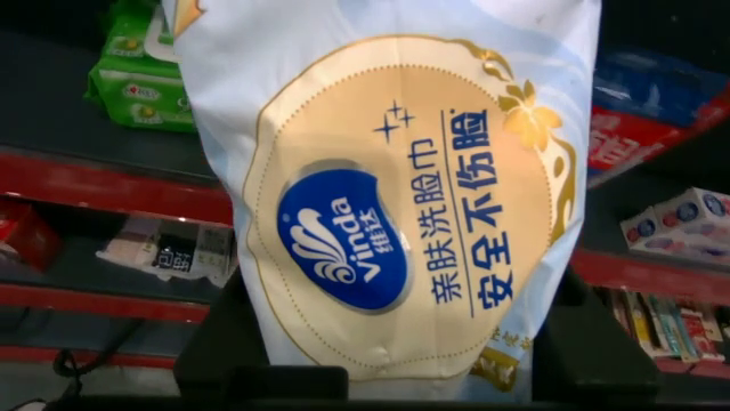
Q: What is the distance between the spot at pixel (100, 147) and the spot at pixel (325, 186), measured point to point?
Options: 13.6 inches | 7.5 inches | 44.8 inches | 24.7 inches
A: 13.6 inches
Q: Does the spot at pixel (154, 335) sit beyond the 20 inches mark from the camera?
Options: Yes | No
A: Yes
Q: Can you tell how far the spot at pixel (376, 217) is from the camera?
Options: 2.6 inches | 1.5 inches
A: 2.6 inches
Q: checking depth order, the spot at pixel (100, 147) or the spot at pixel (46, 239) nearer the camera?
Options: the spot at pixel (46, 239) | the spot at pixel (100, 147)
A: the spot at pixel (100, 147)
